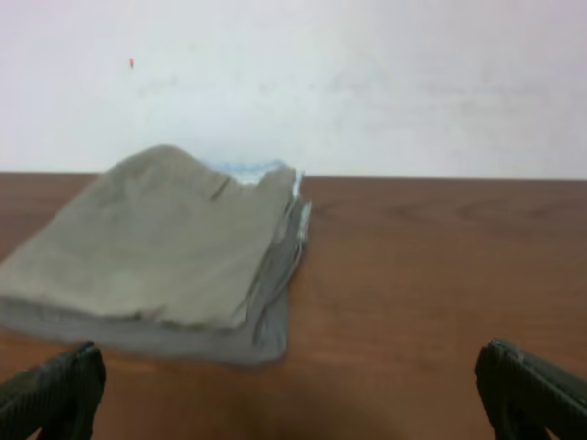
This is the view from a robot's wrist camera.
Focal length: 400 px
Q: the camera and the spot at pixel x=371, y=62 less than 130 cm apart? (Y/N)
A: Y.
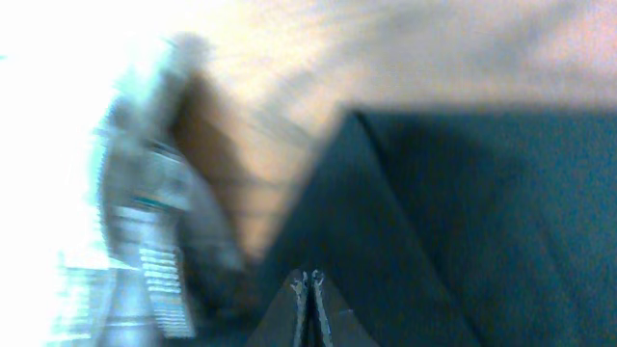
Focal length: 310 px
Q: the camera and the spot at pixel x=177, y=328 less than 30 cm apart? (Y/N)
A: Y.
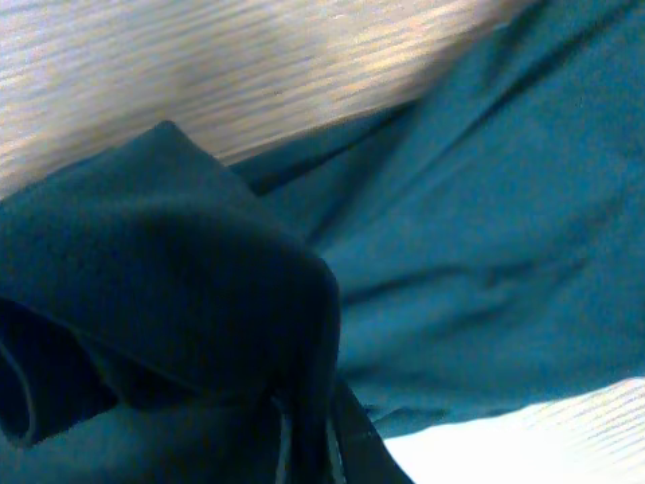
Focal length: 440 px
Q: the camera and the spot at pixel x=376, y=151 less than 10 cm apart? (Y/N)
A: N.
